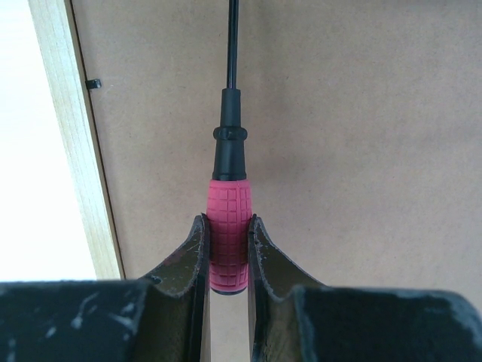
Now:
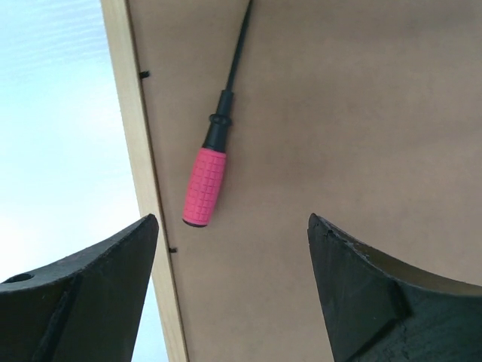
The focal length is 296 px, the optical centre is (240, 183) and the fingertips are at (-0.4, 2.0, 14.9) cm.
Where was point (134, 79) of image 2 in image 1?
[78, 91]
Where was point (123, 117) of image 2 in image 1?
[63, 137]
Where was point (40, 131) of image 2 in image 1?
out of view
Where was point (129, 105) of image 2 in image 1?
[71, 121]
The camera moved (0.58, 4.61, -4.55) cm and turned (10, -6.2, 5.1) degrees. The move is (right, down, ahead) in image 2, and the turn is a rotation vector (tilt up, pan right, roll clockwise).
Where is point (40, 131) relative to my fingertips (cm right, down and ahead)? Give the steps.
Same point in image 1: out of view, so can't triangulate
Estimated depth ~ 21.3 cm
Right of the camera ~ -14.6 cm
Down from the camera ~ -3.8 cm
From the fingertips = (right, down, depth) - fingertips = (-14.6, -3.8, 21.3) - (-0.4, 2.0, 14.9) = (-14.2, -5.8, 6.4) cm
Would the fingertips close on that exact spot? no
